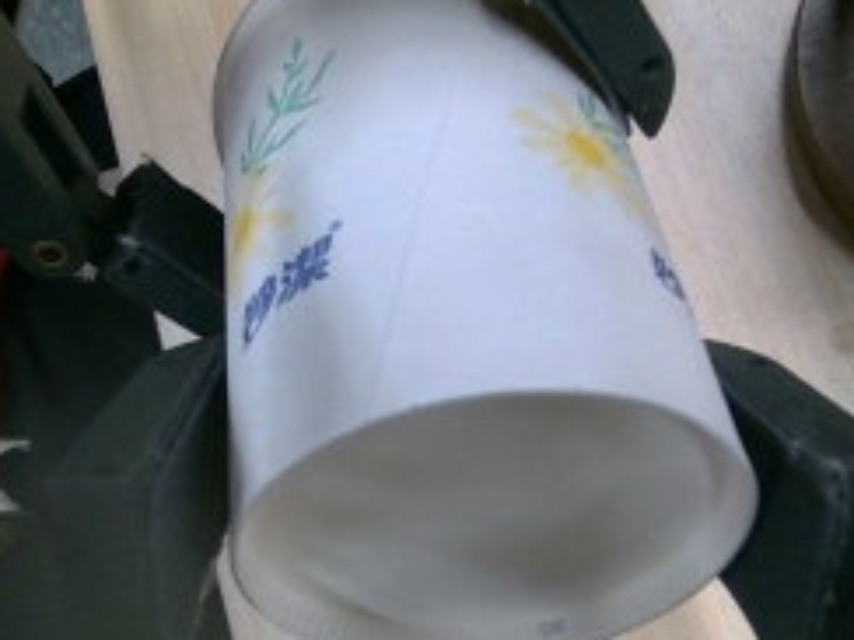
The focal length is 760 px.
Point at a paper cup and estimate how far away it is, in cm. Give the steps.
Location: (495, 480)
Edges: (231, 379), (652, 224)
Apparent size = sqrt((652 - 231)**2 + (379 - 224)**2) = 449 px
Actual size ~ 4.3 cm
Depth = focal length * actual size / apparent size = 760 * 4.3 / 449 = 7.3 cm
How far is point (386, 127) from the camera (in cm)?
7.5
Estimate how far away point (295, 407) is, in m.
0.063
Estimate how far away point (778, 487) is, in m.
0.072
